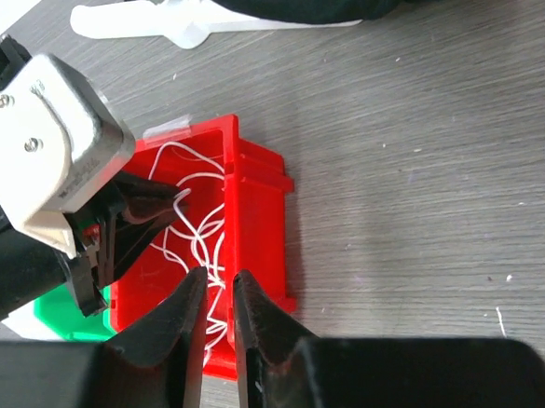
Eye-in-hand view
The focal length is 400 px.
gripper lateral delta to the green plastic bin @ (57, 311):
16.1 centimetres to the left.
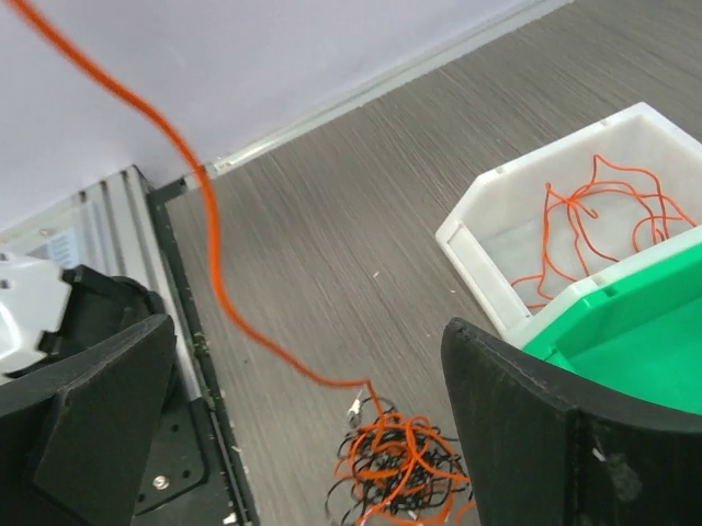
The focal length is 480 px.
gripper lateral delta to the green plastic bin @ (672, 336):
26.1 centimetres to the right.
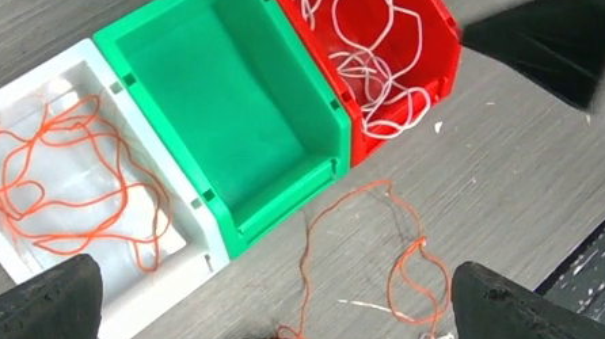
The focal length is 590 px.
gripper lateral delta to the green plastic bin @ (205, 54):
5.9 centimetres to the left.
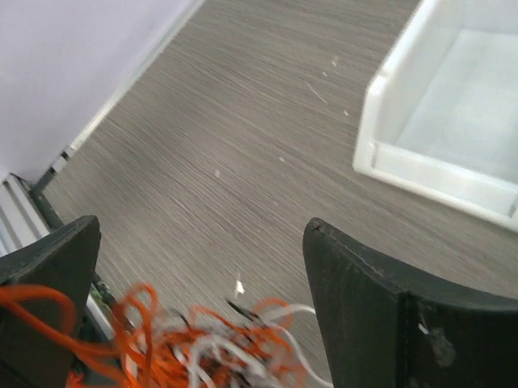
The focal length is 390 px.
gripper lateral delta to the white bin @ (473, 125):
21.4 centimetres to the right.
